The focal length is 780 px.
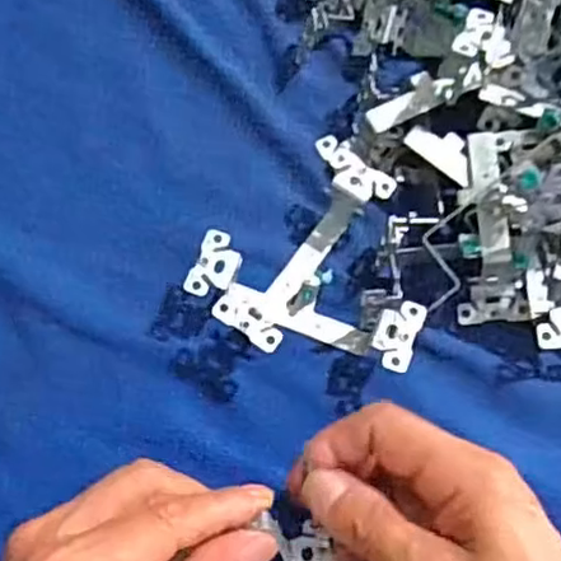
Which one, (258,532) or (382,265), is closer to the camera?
(258,532)

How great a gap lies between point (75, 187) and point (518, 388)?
239 mm

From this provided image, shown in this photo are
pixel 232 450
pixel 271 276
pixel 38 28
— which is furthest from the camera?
pixel 38 28

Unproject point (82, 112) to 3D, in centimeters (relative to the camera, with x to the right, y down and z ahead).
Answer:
(-10.6, -8.9, 42.1)

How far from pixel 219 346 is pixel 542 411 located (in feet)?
0.505

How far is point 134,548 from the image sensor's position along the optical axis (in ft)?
0.849

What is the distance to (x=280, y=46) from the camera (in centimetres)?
44.0

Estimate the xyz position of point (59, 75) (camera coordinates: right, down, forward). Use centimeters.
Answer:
(-12.1, -11.1, 42.8)

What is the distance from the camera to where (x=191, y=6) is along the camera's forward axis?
17.57 inches

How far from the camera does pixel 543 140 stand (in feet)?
1.263

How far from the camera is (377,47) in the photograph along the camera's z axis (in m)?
0.431

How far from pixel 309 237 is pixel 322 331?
4.9cm

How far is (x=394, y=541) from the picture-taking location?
27.5 centimetres

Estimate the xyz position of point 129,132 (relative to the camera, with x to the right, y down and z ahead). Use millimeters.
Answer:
(-80, -77, 417)

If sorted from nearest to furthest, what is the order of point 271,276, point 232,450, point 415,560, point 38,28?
point 415,560, point 232,450, point 271,276, point 38,28

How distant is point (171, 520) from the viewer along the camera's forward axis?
0.876ft

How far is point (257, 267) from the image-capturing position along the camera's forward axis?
1.285 ft

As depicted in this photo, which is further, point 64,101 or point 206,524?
point 64,101

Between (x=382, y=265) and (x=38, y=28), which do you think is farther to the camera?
(x=38, y=28)

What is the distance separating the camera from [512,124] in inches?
15.94

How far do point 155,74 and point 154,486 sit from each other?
23.9 centimetres

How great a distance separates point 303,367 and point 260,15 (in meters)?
0.200

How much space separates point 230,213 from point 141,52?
110mm
